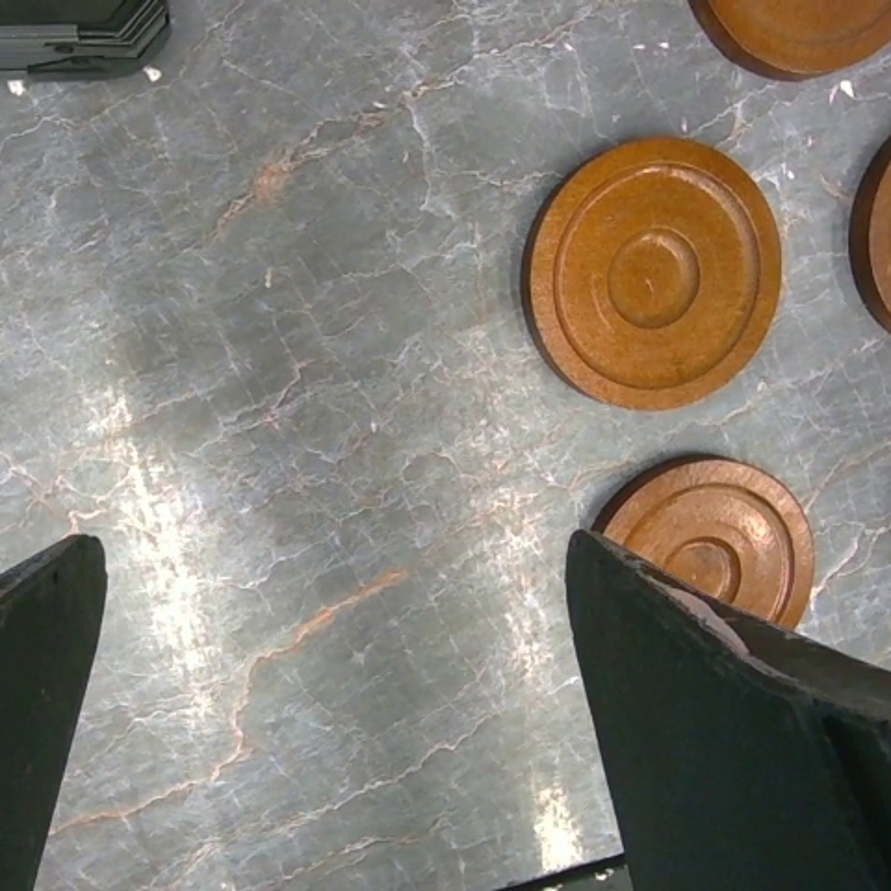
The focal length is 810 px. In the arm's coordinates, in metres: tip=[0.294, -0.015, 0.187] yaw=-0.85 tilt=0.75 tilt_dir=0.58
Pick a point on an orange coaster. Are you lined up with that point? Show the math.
Orange coaster: pixel (654, 258)
Spot straight below the gripper: (277, 433)
Error right in the picture ≈ 0.155 m
Error up in the picture ≈ 0.069 m
Picture right, in the arm's axes = (cos(yaw), sin(yaw)) = (cos(-0.85), sin(-0.85)) = (0.660, -0.751)
Picture up, in the arm's axes = (-sin(yaw), cos(yaw)) = (0.751, 0.660)
Move = error right * picture right + error up * picture up = 0.155 * (0.660, -0.751) + 0.069 * (0.751, 0.660) = (0.154, -0.071) m
New position = tip + move = (0.294, -0.015) + (0.154, -0.071) = (0.448, -0.086) m
Distance to move = sqrt(0.154^2 + (-0.071)^2) = 0.170 m
Lined up (within 0.02 m)? 0.170 >= 0.02, so no
